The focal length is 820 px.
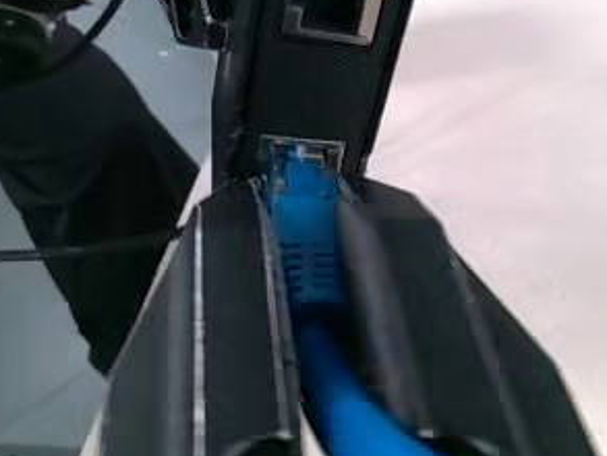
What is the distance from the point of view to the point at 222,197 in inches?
3.57

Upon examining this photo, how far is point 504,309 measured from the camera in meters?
0.075

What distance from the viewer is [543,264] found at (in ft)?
0.996

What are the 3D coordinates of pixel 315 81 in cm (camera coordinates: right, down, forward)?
(0.1, -1.9, 10.4)

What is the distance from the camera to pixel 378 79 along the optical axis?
10.5cm

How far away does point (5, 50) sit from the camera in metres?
0.344

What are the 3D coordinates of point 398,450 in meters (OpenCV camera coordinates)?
(0.007, 0.017, 0.064)

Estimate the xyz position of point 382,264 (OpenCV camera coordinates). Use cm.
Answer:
(0.7, 0.3, 7.5)

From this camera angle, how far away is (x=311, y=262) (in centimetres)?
8.3

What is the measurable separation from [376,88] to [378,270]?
0.124 feet

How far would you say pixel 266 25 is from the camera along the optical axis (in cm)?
10.1

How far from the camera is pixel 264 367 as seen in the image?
0.066m

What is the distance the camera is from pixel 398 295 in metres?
0.072

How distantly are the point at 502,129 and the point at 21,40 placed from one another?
0.708ft
